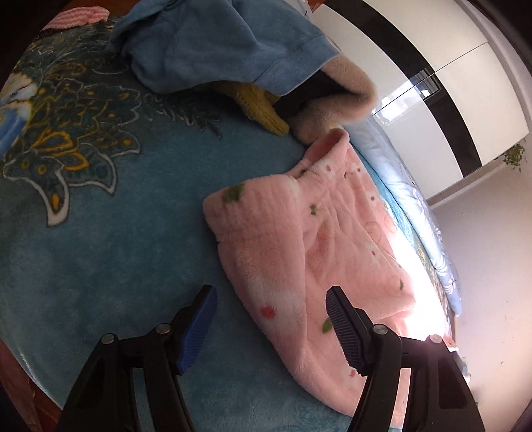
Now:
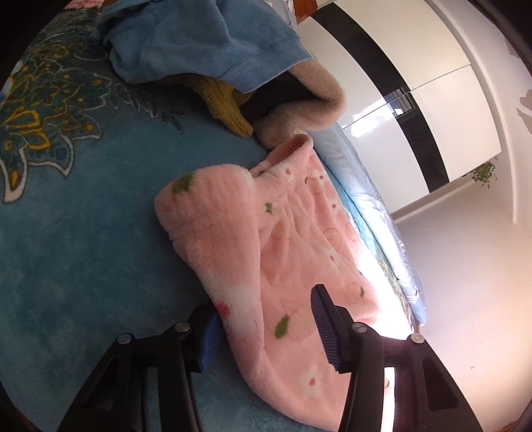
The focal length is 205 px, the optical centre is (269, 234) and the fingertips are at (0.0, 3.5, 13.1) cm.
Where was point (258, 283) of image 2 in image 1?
[302, 287]
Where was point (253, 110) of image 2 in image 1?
[287, 107]
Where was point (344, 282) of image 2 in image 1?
[385, 275]
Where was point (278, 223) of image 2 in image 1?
[323, 223]
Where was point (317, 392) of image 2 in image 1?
[356, 383]
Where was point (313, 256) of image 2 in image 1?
[356, 252]
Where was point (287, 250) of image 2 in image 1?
[332, 248]
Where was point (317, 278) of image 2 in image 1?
[360, 273]
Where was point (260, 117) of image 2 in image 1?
[294, 113]
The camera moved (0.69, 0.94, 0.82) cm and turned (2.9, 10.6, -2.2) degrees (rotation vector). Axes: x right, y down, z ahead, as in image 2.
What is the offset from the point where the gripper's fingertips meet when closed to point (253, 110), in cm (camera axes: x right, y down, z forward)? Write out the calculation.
Match in image 1: (287, 107)
Lens distortion: large, but it mostly cancels out here
Corrected for the turn = (287, 107) rotated by (-2.9, -10.6, 2.2) degrees = (254, 121)
Parallax in y = 121 − 110 = 11 px
Pixels from centre = 121 − 234 = -113 px
Depth = (focal length × move down − pixels from centre × move ahead) / parallax = (205 × 0.94 − (-113) × 0.82) / 11 = (192.7 − (-92.66)) / 11 = 285.36 / 11 = 25.9 cm
Right of the camera ≈ -2.3 cm
Down from the camera ≈ -18.1 cm
From the fingertips = (right, down, depth) − fingertips = (-2.3, -18.1, 25.9) − (0.0, 3.5, 13.1) = (-2.3, -21.6, 12.8) cm
Is that point where the fingertips would close? no
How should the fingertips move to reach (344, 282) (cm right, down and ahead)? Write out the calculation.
Match in image 1: (385, 275)
Lens distortion: too large to triangulate
Estimated depth ≈ 23.0 cm
Right of the camera ≈ 9.0 cm
Down from the camera ≈ 5.7 cm
From the fingertips = (right, down, depth) − fingertips = (9.0, 5.7, 23.0) − (0.0, 3.5, 13.1) = (9.0, 2.2, 9.9) cm
Is that point where the fingertips would close? no
